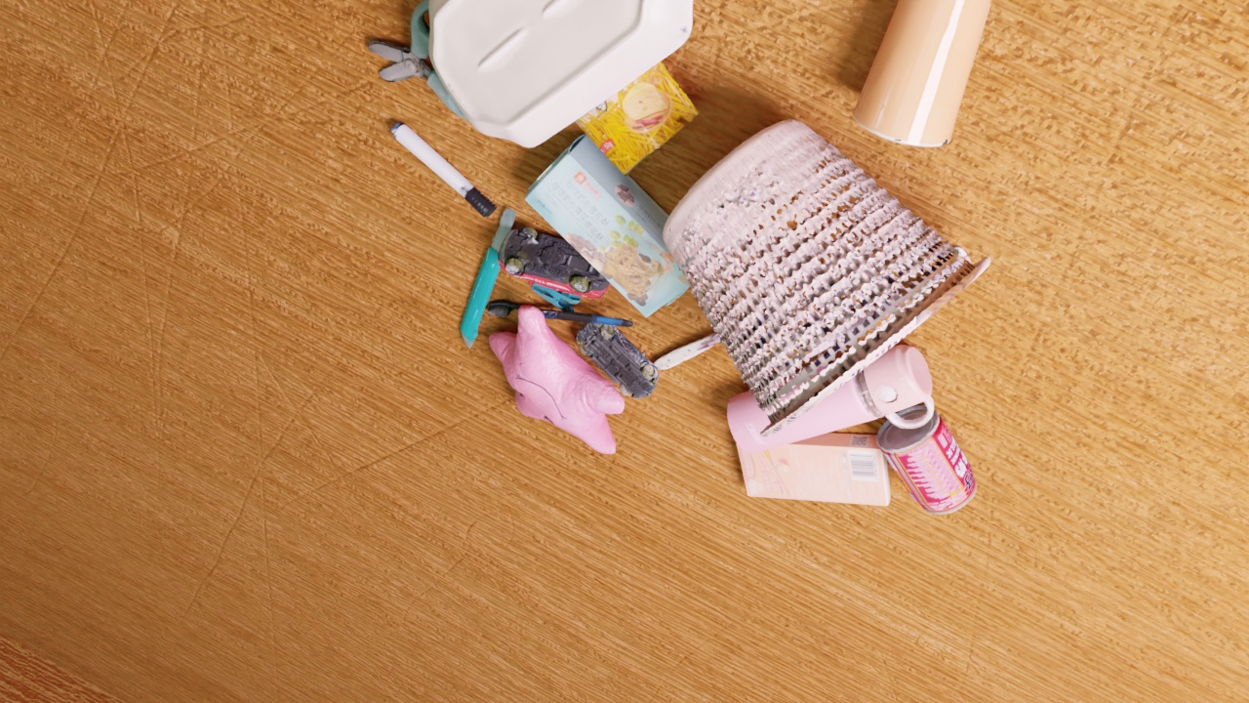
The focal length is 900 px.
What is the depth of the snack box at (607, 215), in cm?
86.5
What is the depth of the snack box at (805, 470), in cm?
97.6
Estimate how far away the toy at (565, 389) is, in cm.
100.5
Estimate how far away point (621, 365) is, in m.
0.960
